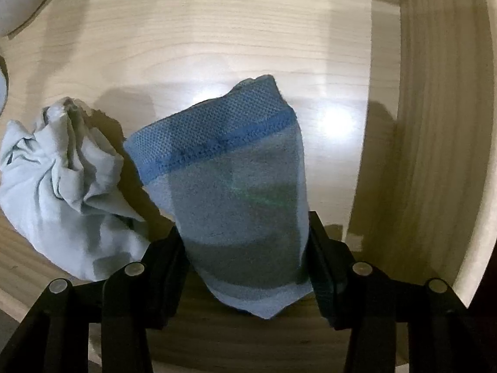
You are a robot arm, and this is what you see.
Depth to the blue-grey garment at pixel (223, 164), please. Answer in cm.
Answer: approx. 8.2 cm
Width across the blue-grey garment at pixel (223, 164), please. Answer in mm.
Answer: approx. 47 mm
